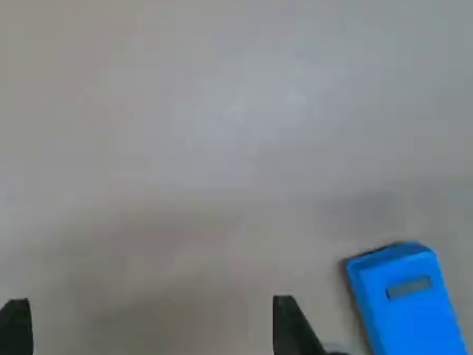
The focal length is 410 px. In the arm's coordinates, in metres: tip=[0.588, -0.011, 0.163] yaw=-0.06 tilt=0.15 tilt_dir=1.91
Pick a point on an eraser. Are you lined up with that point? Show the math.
Eraser: pixel (410, 306)
Where the gripper would land: (180, 232)
Gap right in the picture: about 0.157 m
Gap up in the picture: about -0.046 m
Picture right, in the arm's axes = (cos(yaw), sin(yaw)) = (cos(-0.06), sin(-0.06)) = (0.998, -0.060)
Picture up, in the arm's axes = (-sin(yaw), cos(yaw)) = (0.060, 0.998)
Move = gap right * picture right + gap up * picture up = 0.157 * (0.998, -0.060) + (-0.046) * (0.060, 0.998) = (0.154, -0.055) m
Target = tip + move = (0.588, -0.011) + (0.154, -0.055) = (0.742, -0.066) m
Length of the move = sqrt(0.154^2 + (-0.055)^2) = 0.164 m
Lined up (within 0.02 m)? 0.164 >= 0.02, so no
